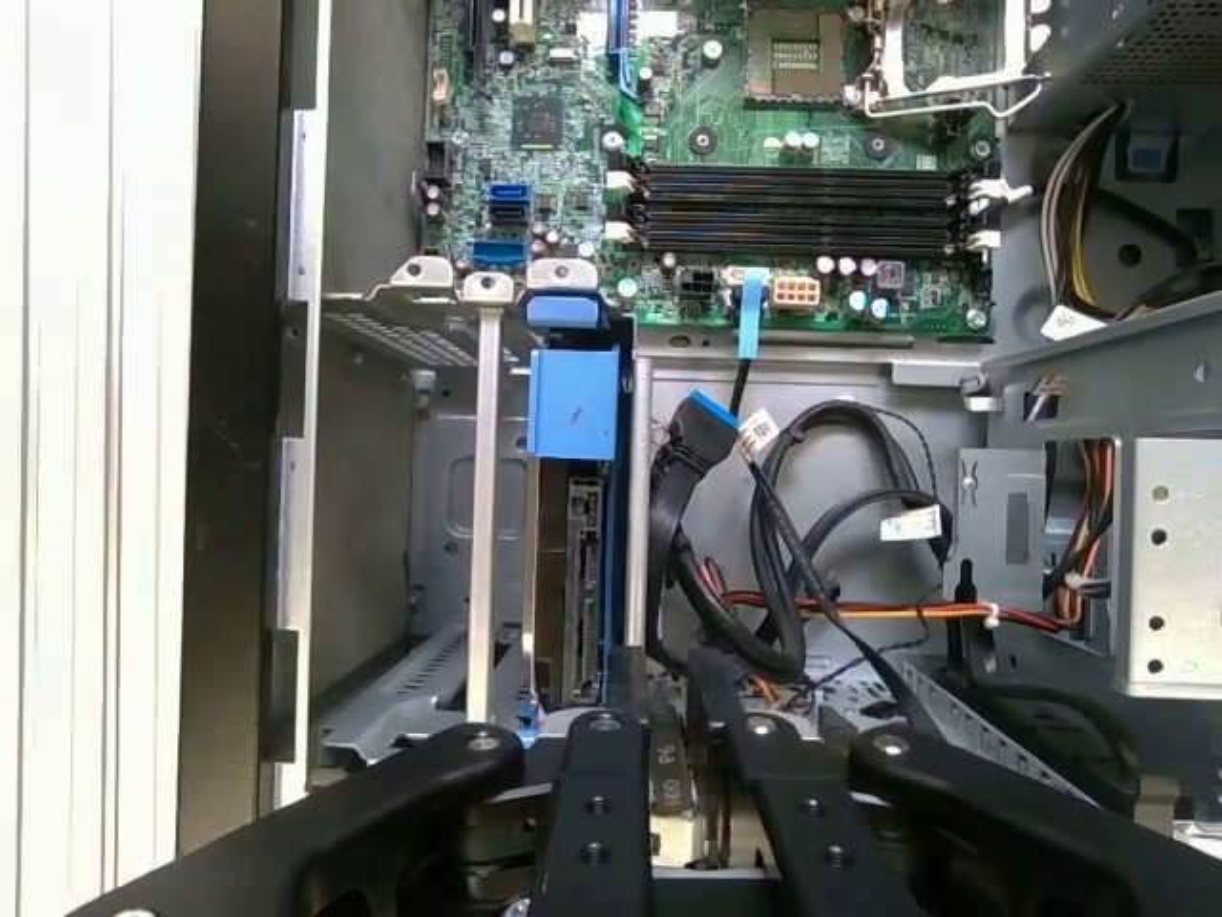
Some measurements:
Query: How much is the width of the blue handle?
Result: 2.1 centimeters
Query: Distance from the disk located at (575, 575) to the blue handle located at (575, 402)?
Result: 4.4 centimeters
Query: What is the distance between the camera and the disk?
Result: 19.0 centimeters
